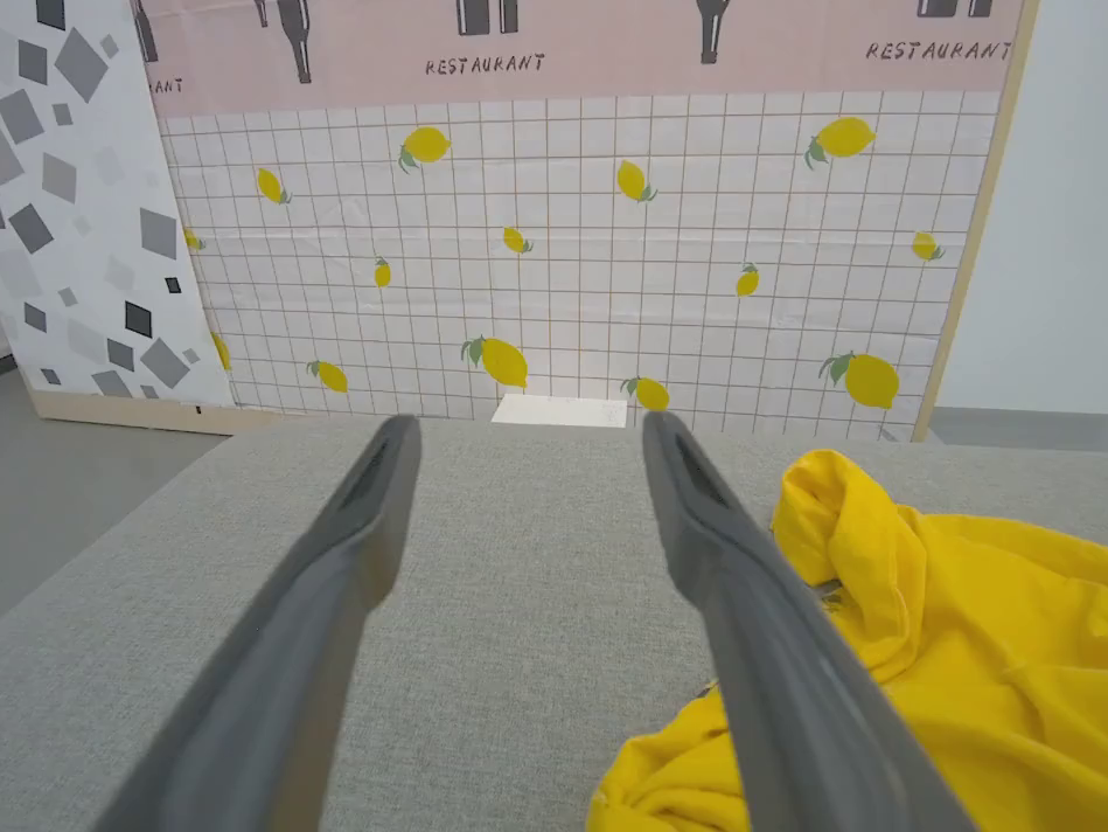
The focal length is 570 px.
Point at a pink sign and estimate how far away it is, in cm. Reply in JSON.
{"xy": [251, 50], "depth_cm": 84.2}
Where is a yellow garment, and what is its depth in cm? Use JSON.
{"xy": [973, 582], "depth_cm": 24.2}
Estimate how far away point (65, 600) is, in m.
0.328
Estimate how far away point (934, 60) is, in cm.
69.3
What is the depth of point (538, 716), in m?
0.235
